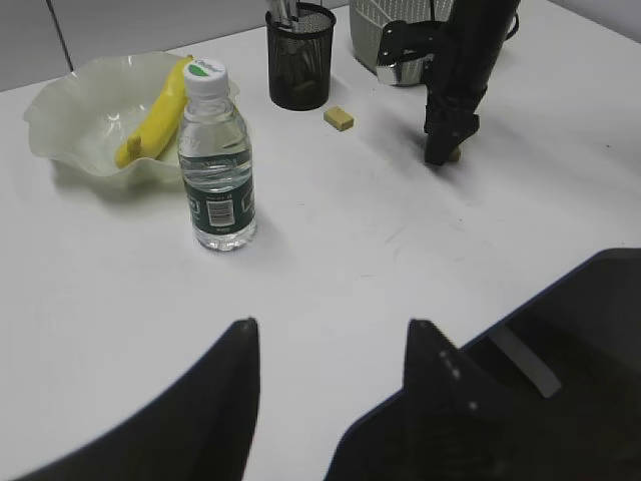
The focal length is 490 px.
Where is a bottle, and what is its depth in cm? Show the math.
Pixel: (214, 147)
Edges: (179, 157), (251, 153)
Apparent size = sqrt((251 - 179)^2 + (157 - 153)^2) = 72 px
Actual size ≈ 5.6 cm
Depth = focal length * actual size / apparent size = 490 * 5.6 / 72 = 38.1 cm
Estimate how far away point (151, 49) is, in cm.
69.1
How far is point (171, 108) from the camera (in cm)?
53.2
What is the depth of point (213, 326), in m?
0.398
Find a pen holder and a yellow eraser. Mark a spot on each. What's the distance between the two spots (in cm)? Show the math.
Pen holder: pixel (298, 50), depth ≈ 56.1 cm
Yellow eraser: pixel (337, 117), depth ≈ 59.0 cm
Gap in the image plane ≈ 8.3 cm
Depth gap = 59.0 - 56.1 = 2.9 cm
Distance = sqrt(gap in the image plane^2 + depth gap^2) = sqrt(8.3^2 + 2.9^2) = 8.8 cm
